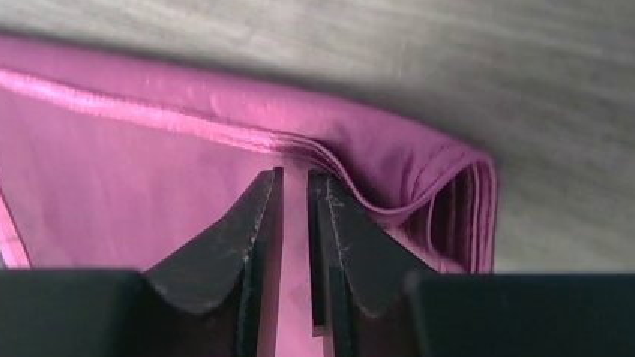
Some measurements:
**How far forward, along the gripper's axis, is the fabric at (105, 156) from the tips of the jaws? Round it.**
4 cm

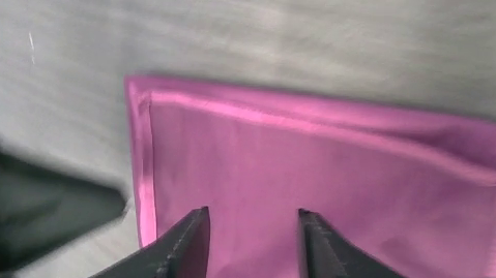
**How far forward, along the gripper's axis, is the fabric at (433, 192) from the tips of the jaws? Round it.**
3 cm

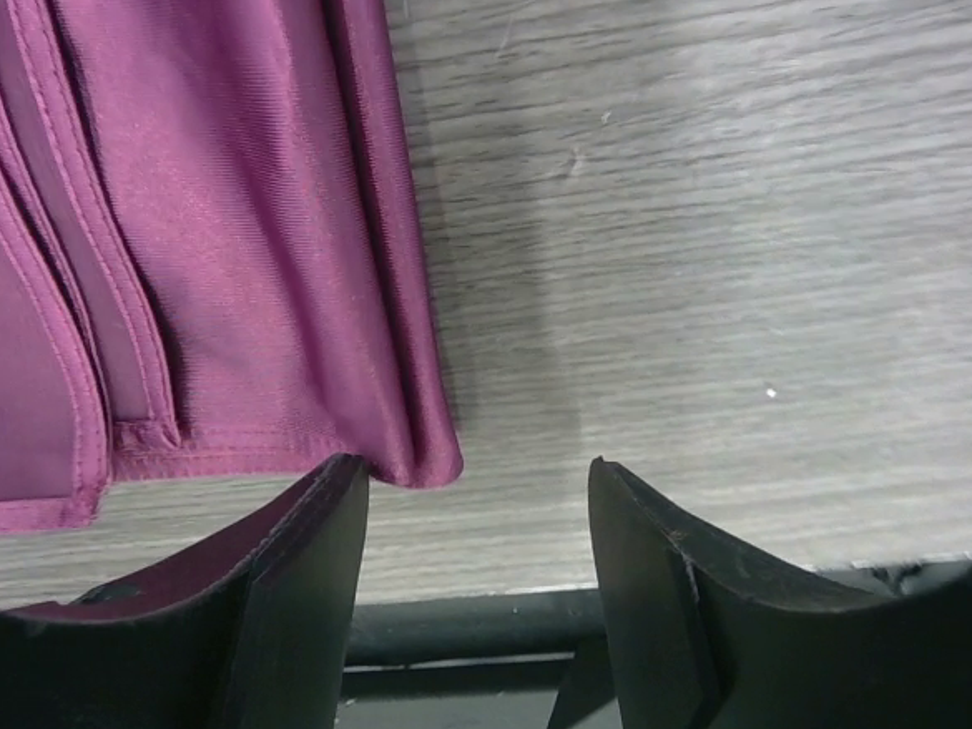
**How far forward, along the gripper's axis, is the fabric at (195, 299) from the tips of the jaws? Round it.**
3 cm

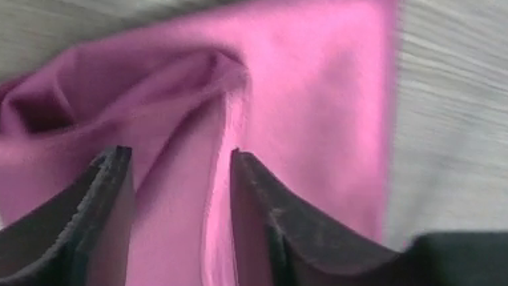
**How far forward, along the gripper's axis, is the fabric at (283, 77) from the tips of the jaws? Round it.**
5 cm

